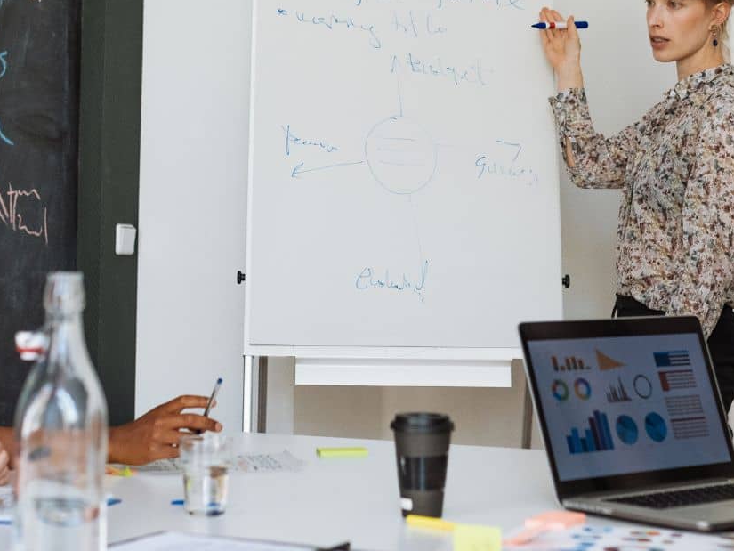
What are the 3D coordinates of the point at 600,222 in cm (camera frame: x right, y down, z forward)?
(65, -15, 410)

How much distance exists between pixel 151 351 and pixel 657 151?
4.91 ft

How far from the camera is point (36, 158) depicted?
12.1 ft

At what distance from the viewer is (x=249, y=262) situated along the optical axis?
3.45 m

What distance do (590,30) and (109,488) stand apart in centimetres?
256

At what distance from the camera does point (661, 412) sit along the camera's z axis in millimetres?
1910

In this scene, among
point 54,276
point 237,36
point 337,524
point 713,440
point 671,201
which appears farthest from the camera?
point 237,36

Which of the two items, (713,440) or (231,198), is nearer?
(713,440)

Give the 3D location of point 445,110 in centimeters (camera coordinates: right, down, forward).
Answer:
(19, -40, 351)

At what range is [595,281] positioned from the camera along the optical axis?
4.11 metres

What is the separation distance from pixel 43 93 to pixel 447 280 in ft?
3.77

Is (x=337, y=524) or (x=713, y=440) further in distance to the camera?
(x=713, y=440)

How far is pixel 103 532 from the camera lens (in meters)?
1.32

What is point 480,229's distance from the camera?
350 centimetres

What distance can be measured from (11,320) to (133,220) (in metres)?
0.53

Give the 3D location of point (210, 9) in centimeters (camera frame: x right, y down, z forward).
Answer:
(-43, -72, 393)

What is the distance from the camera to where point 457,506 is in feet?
5.97

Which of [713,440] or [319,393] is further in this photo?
[319,393]

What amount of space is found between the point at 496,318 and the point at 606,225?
2.47ft

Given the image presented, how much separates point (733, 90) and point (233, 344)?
5.03ft

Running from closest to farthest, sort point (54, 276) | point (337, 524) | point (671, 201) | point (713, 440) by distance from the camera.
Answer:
point (54, 276)
point (337, 524)
point (713, 440)
point (671, 201)

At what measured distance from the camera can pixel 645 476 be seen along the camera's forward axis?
1858 mm

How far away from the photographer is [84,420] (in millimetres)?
1318
